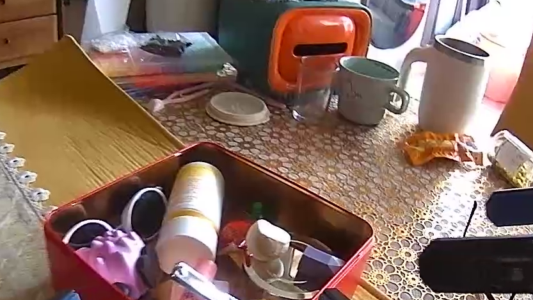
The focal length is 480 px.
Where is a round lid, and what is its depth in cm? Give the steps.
Pixel: (237, 108)
Edge pixels: (205, 109), (268, 109)
Size in pixels = 268 − 205 = 63 px
True size ≈ 8.4 cm
Depth = focal length × true size ÷ size in pixels = 480 × 8.4 ÷ 63 = 64.0 cm
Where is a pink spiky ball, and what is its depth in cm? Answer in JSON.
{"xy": [116, 262], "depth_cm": 31.8}
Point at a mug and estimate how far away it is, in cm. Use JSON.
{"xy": [368, 89], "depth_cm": 60.6}
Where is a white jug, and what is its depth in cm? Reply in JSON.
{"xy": [452, 86], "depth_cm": 57.4}
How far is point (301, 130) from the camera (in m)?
0.61
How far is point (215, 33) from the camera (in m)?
1.88
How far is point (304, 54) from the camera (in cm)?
64.2
